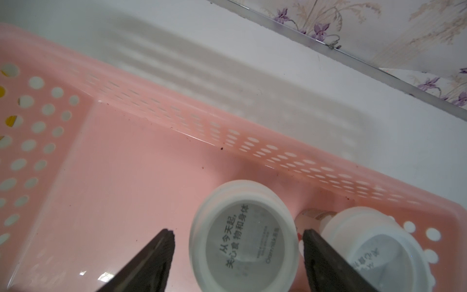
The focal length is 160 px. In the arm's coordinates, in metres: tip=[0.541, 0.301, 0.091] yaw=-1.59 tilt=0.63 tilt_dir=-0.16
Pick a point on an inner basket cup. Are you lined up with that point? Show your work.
Inner basket cup: at (242, 237)
Where the gripper would land, going straight down: (234, 237)
Gap right in the image ≈ 0.005 m
Gap up in the image ≈ -0.001 m
Image right, in the arm's axes = (cos(yaw), sin(yaw)) = (cos(-1.59), sin(-1.59)) = (-0.019, -1.000)
Image up, in the arm's axes = (-sin(yaw), cos(yaw)) = (1.000, -0.019)
Move = gap right × image right + gap up × image up = 0.005 × (-0.019, -1.000) + (-0.001) × (1.000, -0.019) = (-0.001, -0.005) m
Goal = tip + move = (0.541, 0.301) + (-0.001, -0.005) = (0.540, 0.296) m
Distance to move = √((-0.001)² + (-0.005)²) = 0.005 m
Lined up (within 0.02 m)? 0.005 < 0.02, so yes
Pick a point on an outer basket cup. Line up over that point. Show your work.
Outer basket cup: at (373, 250)
Where the gripper would land, going straight down: (234, 237)
Gap right in the image ≈ 0.091 m
Gap up in the image ≈ -0.010 m
Image right, in the arm's axes = (cos(yaw), sin(yaw)) = (cos(-1.59), sin(-1.59)) = (-0.019, -1.000)
Image up, in the arm's axes = (-sin(yaw), cos(yaw)) = (1.000, -0.019)
Move = gap right × image right + gap up × image up = 0.091 × (-0.019, -1.000) + (-0.010) × (1.000, -0.019) = (-0.012, -0.091) m
Goal = tip + move = (0.541, 0.301) + (-0.012, -0.091) = (0.529, 0.210) m
Distance to move = √((-0.012)² + (-0.091)²) = 0.092 m
Lined up before moving (within 0.02 m)? 0.092 ≥ 0.02, so no
